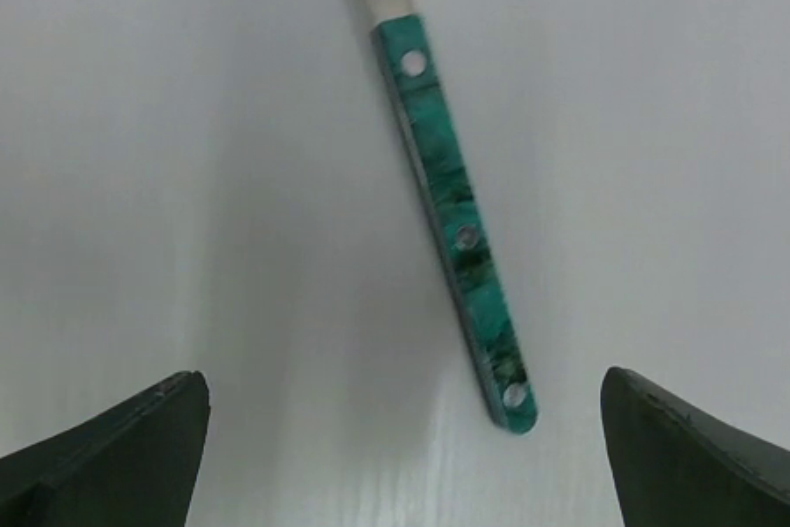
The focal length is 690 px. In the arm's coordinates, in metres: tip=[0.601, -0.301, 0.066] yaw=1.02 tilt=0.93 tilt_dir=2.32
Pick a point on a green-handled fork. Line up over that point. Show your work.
Green-handled fork: pixel (448, 194)
Spot straight below the gripper: (358, 375)
Offset right in the image ≈ 0.021 m
Offset up in the image ≈ 0.047 m
Image right, in the arm's axes = (cos(yaw), sin(yaw)) = (cos(1.02), sin(1.02)) = (0.523, 0.852)
Image up, in the arm's axes = (-sin(yaw), cos(yaw)) = (-0.852, 0.523)
Move = offset right × image right + offset up × image up = 0.021 × (0.523, 0.852) + 0.047 × (-0.852, 0.523) = (-0.029, 0.042) m
Target = tip + move = (0.601, -0.301) + (-0.029, 0.042) = (0.572, -0.259) m
Length of the move = √((-0.029)² + 0.042²) = 0.051 m
Lined up already (within 0.02 m)? 0.051 ≥ 0.02, so no
